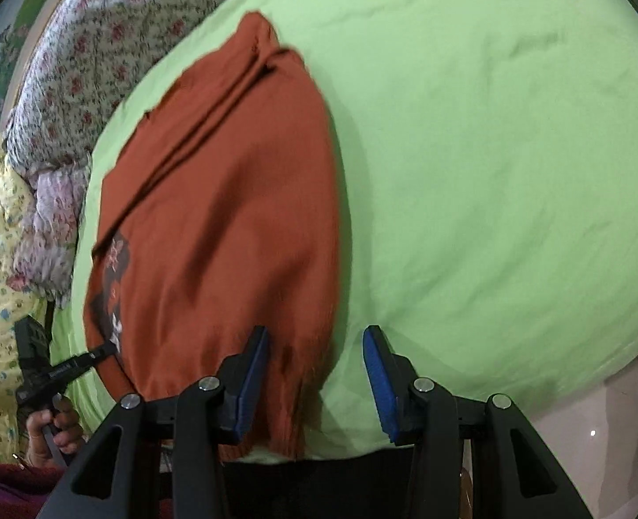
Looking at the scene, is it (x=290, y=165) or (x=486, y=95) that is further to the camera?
(x=290, y=165)

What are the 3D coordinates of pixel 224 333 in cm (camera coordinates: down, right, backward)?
(4.2, -5.3, -14.4)

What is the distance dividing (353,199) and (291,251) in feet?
0.131

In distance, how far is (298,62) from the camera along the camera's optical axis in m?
0.185

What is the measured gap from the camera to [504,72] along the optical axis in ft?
0.314

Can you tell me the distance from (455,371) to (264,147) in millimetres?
170

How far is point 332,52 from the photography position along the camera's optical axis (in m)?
0.179

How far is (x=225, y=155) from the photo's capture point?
0.203 metres

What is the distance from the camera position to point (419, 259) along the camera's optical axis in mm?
108

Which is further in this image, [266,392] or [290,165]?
[290,165]

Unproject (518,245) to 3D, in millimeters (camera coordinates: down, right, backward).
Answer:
(-6, 77, -85)

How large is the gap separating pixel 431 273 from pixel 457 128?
0.072m

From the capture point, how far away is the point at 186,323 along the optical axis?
16.9 cm

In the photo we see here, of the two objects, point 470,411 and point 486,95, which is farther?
point 486,95

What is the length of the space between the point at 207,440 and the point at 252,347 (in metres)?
0.052

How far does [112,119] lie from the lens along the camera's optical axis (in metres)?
0.474

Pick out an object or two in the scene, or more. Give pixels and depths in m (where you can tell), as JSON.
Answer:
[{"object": "sweater", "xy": [238, 219], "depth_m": 0.169}, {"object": "floral quilt", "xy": [75, 60]}]

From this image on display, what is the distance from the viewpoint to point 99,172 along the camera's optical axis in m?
0.487
